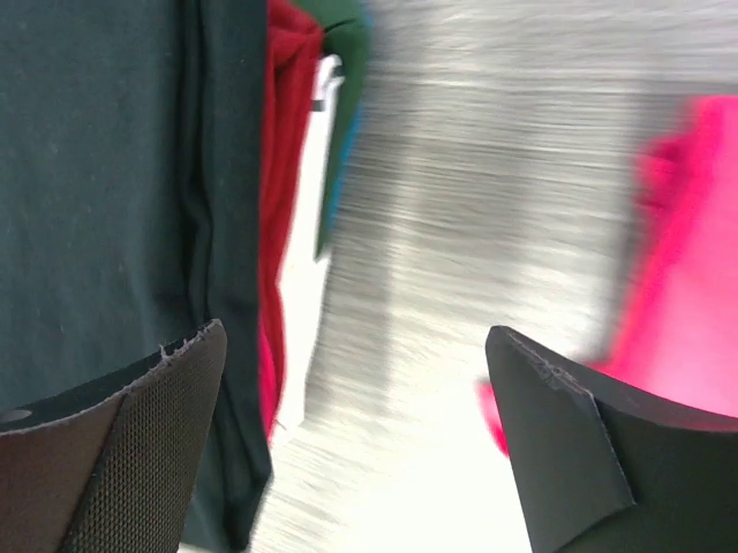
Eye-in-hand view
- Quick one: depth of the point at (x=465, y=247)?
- Maybe 213 mm.
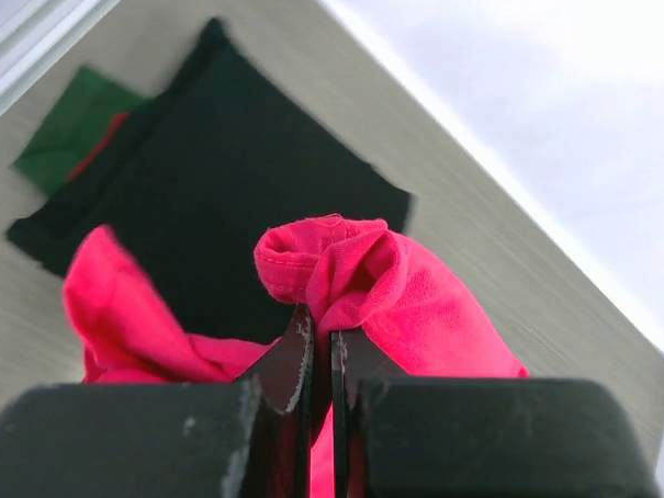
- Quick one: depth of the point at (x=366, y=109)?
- Maybe 546 mm.
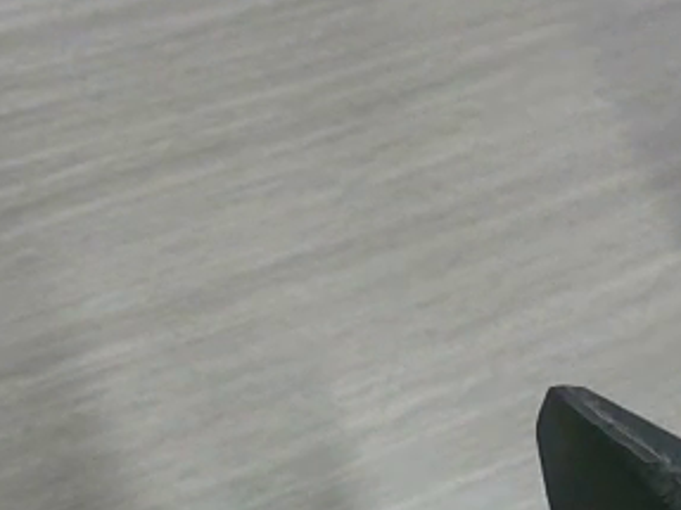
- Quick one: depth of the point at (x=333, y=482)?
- Maybe 242 mm.
